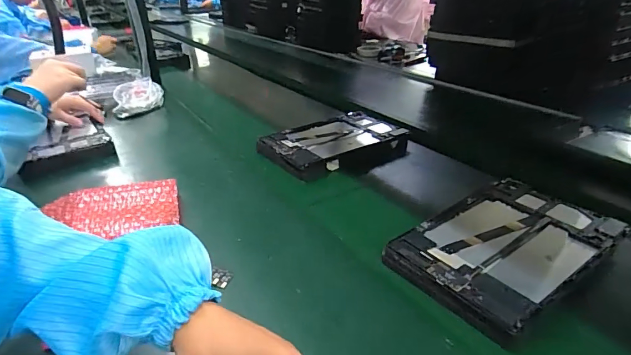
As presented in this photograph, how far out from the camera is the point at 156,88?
35.47 inches

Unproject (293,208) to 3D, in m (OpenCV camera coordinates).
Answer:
(-0.030, 0.042, 0.534)

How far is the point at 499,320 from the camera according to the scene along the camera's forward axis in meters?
0.341

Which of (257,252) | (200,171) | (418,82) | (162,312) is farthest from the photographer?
(418,82)

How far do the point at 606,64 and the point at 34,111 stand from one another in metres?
1.030

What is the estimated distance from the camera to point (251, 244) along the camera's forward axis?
46.6cm

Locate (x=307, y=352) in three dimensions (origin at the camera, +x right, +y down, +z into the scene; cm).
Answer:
(-0.7, 15.2, 34.3)

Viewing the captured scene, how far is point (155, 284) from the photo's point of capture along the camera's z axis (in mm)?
246

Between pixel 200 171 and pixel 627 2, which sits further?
pixel 627 2

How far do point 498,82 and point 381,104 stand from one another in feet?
0.951

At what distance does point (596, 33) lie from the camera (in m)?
0.786

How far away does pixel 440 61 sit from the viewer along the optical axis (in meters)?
1.063

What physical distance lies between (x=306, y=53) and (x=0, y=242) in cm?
136.4

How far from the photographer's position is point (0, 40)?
1.216 m

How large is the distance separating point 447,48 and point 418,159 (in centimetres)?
48.9

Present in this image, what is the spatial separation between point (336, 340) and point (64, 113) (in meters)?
0.705

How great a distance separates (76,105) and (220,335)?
72.4 cm

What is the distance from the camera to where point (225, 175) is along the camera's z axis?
0.630m

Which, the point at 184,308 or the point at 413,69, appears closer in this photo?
the point at 184,308

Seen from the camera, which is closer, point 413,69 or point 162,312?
point 162,312

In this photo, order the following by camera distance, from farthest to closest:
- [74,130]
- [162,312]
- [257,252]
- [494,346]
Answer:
[74,130] → [257,252] → [494,346] → [162,312]

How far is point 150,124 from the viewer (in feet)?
2.911

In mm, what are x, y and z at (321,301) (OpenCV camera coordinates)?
(6, 124, 393)
